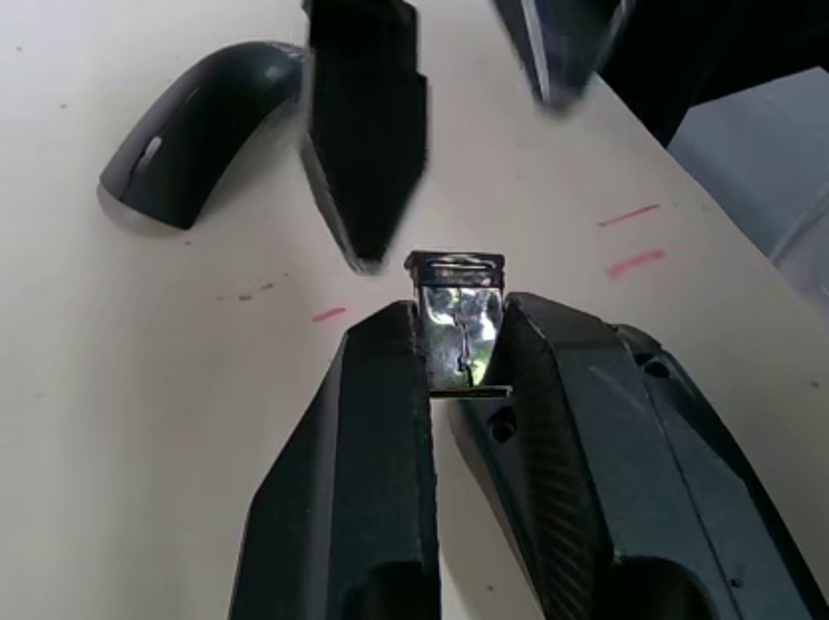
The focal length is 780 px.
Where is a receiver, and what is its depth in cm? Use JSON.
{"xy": [454, 301], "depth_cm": 10.3}
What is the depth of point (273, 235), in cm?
29.6
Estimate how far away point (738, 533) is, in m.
0.06
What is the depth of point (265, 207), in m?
0.31
